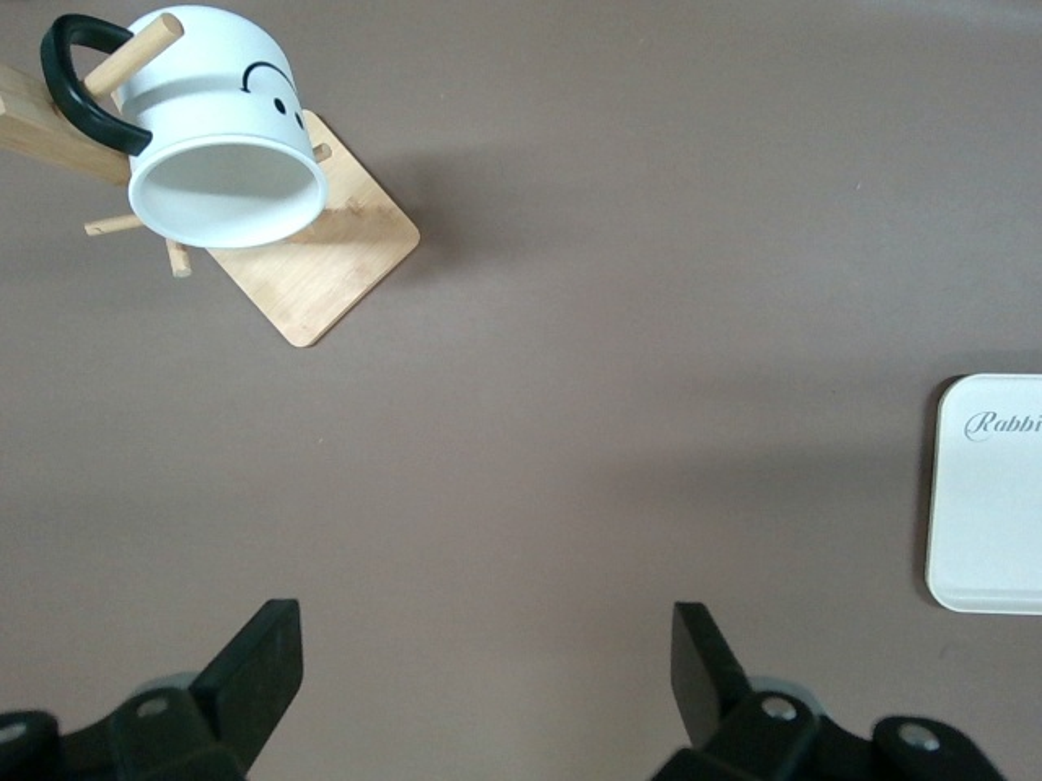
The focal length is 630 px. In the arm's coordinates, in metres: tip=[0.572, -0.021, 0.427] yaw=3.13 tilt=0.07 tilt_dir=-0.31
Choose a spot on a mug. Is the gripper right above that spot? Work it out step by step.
Mug: at (225, 174)
Going straight down, the gripper lands at: (545, 431)
Error right in the image ~ -0.164 m
Error up in the image ~ 0.176 m
Image right, in the arm's axes = (cos(yaw), sin(yaw)) = (cos(3.13), sin(3.13)) = (-1.000, 0.012)
Image up, in the arm's axes = (-sin(yaw), cos(yaw)) = (-0.012, -1.000)
Move = error right * image right + error up * image up = -0.164 * (-1.000, 0.012) + 0.176 * (-0.012, -1.000) = (0.162, -0.178) m
Goal = tip + move = (0.572, -0.021) + (0.162, -0.178) = (0.734, -0.199) m
Distance to move = sqrt(0.162**2 + (-0.178)**2) = 0.241 m
Lined up (within 0.02 m)? 0.241 >= 0.02, so no
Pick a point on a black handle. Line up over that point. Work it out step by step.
Black handle: at (70, 31)
Going straight down, the gripper lands at: (545, 431)
Error right in the image ~ -0.201 m
Error up in the image ~ 0.225 m
Image right, in the arm's axes = (cos(yaw), sin(yaw)) = (cos(3.13), sin(3.13)) = (-1.000, 0.012)
Image up, in the arm's axes = (-sin(yaw), cos(yaw)) = (-0.012, -1.000)
Move = error right * image right + error up * image up = -0.201 * (-1.000, 0.012) + 0.225 * (-0.012, -1.000) = (0.198, -0.227) m
Goal = tip + move = (0.572, -0.021) + (0.198, -0.227) = (0.770, -0.248) m
Distance to move = sqrt(0.198**2 + (-0.227)**2) = 0.301 m
Already lined up (within 0.02 m)? 0.301 >= 0.02, so no
